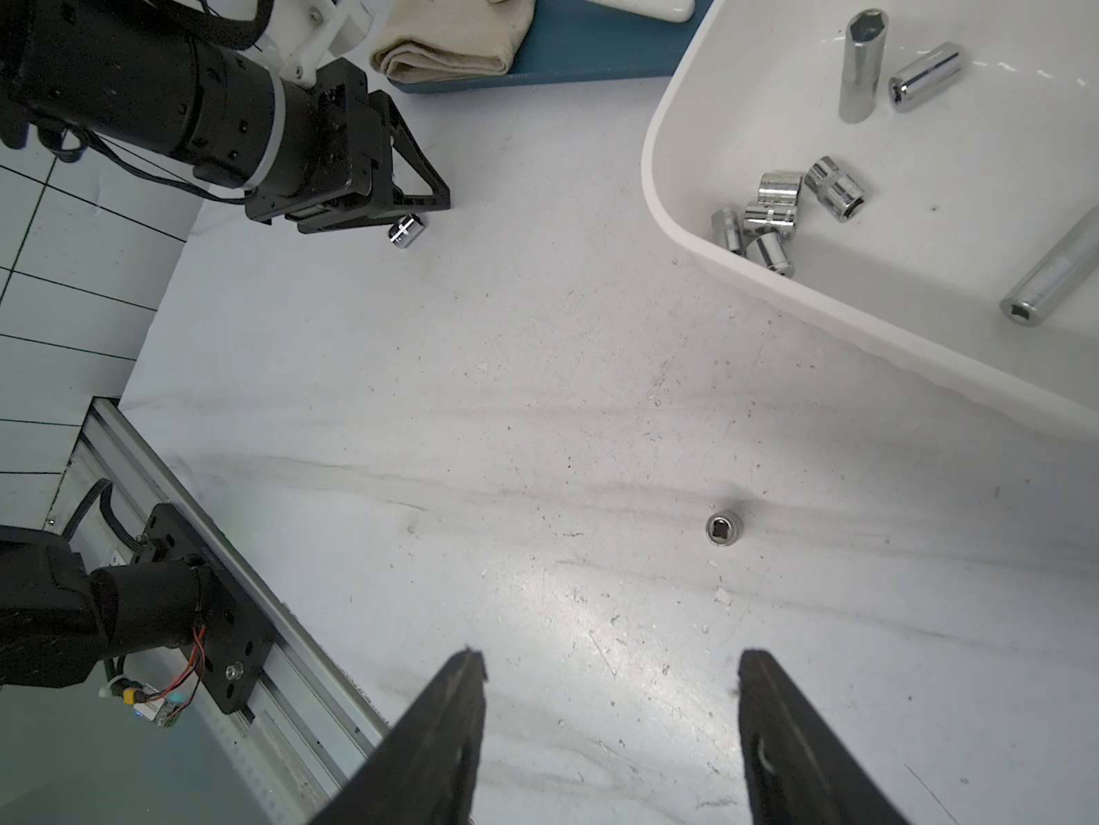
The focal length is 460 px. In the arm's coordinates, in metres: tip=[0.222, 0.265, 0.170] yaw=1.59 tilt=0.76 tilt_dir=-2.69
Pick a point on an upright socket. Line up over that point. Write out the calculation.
Upright socket: pixel (725, 528)
Where the gripper would land: (727, 584)
Offset right in the image: about 0.002 m
Offset up in the image: about 0.026 m
Image right, in the arm's axes = (cos(yaw), sin(yaw)) = (cos(1.59), sin(1.59)) = (-0.019, 1.000)
Image up, in the arm's axes = (-sin(yaw), cos(yaw)) = (-1.000, -0.019)
Move = offset right * image right + offset up * image up = 0.002 * (-0.019, 1.000) + 0.026 * (-1.000, -0.019) = (-0.026, 0.002) m
Target = tip + move = (0.222, 0.265) + (-0.026, 0.002) = (0.196, 0.267) m
Length of the move = sqrt((-0.026)^2 + 0.002^2) = 0.026 m
Already lined up (within 0.02 m)? 0.026 >= 0.02, so no
